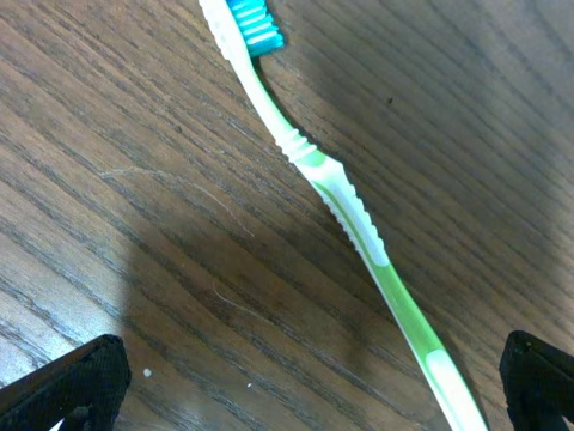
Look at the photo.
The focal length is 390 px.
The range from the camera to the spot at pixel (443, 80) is 5.7 inches.
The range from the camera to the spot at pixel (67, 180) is 4.8 inches.
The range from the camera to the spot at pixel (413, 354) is 5.2 inches.
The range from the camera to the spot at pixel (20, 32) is 4.9 inches.
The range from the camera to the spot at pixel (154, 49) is 5.2 inches.
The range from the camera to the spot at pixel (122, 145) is 5.0 inches.
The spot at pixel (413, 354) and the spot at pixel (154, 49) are 5.3 inches apart.
